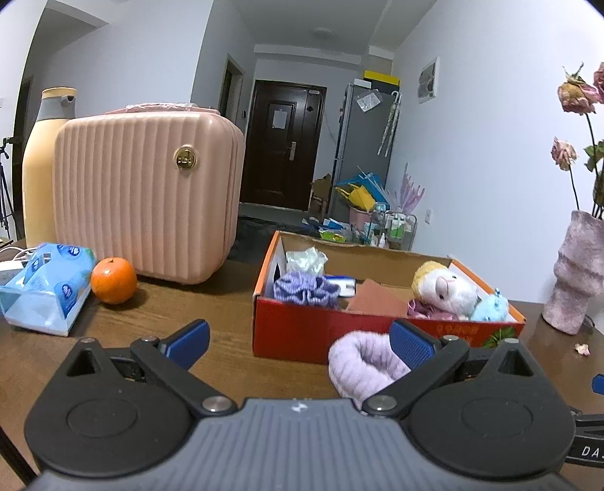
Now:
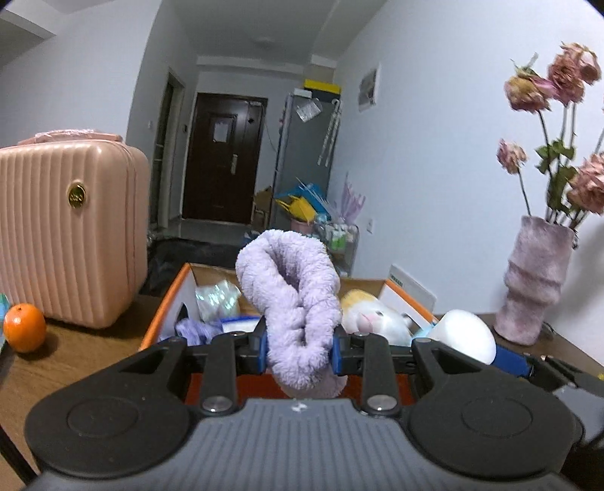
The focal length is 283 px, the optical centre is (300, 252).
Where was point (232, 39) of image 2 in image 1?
[289, 28]
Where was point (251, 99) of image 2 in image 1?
[310, 87]
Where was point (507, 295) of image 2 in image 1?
[556, 285]
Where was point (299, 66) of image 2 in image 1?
[357, 57]
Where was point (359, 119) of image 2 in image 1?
[418, 111]
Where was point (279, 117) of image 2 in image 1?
[339, 106]
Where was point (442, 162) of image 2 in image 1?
[500, 158]
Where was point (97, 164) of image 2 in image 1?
[209, 131]
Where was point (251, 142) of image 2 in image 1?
[310, 130]
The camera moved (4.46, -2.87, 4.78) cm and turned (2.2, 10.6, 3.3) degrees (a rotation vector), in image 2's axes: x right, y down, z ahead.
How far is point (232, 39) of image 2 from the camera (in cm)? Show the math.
Match in image 1: (289, 28)
Lens distortion: too large to triangulate
Depth ≈ 286.7 cm
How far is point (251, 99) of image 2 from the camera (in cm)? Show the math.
Match in image 1: (310, 87)
Lens distortion: too large to triangulate
Depth ≈ 401.2 cm
